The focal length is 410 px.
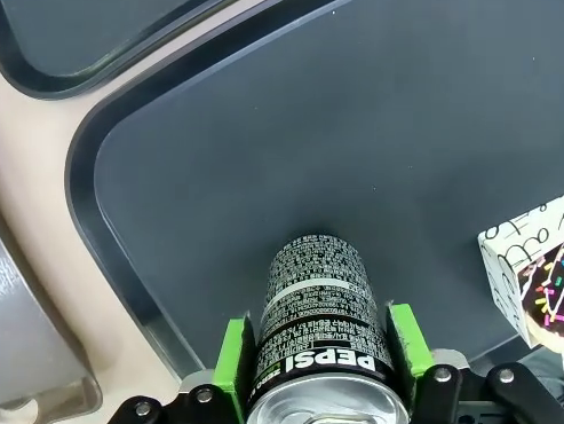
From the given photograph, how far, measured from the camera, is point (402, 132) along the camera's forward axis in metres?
0.21

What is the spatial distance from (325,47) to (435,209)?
10.8 centimetres

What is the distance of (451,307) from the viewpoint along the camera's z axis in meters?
0.24

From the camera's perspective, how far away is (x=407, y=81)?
0.21 meters

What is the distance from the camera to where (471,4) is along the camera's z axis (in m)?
0.19

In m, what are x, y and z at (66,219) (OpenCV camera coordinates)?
(-0.138, 0.004, 0.240)

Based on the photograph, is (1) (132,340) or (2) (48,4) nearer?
(2) (48,4)

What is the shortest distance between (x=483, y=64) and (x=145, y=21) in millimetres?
187

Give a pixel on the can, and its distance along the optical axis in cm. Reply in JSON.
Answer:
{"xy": [316, 330], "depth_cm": 11.7}

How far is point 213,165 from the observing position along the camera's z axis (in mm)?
224

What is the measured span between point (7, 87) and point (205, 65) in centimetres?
13.7

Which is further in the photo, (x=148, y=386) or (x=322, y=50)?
(x=148, y=386)

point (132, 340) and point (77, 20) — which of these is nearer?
point (77, 20)

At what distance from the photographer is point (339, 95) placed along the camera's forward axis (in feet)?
0.69

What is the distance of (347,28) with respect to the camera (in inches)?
7.88

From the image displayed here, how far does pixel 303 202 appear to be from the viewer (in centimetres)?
22.7

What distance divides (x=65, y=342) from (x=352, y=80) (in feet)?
0.83

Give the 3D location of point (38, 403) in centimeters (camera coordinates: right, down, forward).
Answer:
(-20.8, 16.0, 28.2)
